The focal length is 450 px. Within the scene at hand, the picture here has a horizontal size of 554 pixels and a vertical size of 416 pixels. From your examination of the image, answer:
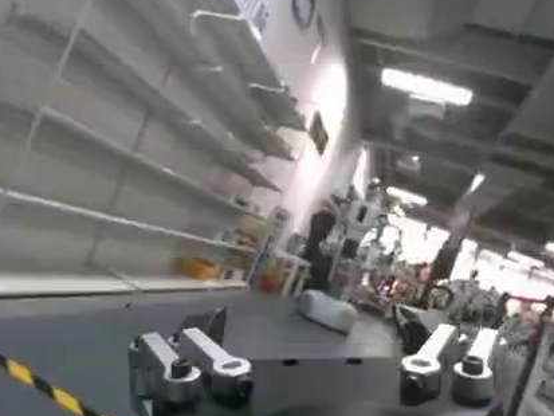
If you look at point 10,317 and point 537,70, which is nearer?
point 10,317

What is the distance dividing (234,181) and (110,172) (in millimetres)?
1663

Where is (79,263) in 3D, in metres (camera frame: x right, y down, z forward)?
(-0.991, 0.280, 2.261)

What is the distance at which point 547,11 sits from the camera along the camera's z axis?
12.438ft

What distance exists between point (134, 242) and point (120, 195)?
1.291 ft

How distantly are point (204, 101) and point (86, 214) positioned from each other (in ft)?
3.633

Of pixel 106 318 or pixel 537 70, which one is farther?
pixel 537 70

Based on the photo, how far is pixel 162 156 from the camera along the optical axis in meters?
2.673

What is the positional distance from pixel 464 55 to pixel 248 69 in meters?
2.886

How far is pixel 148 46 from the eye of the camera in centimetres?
219.4

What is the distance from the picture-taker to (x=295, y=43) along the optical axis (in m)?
3.923

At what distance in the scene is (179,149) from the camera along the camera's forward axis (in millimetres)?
2808

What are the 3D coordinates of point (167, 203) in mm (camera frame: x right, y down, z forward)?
(-708, -29, 2895)

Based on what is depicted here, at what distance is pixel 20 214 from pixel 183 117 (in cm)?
96.2

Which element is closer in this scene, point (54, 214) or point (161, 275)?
point (54, 214)

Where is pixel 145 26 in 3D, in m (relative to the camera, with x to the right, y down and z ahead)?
(-0.622, -0.859, 2.131)

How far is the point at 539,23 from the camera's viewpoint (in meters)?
3.972

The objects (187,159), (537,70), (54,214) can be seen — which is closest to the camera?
(54,214)

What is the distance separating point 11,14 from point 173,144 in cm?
128.4

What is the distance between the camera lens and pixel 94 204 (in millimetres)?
2241

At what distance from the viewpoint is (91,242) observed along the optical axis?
230.0 cm

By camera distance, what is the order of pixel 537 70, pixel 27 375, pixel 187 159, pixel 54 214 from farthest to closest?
pixel 537 70 → pixel 187 159 → pixel 54 214 → pixel 27 375

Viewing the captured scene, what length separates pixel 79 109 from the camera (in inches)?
75.89
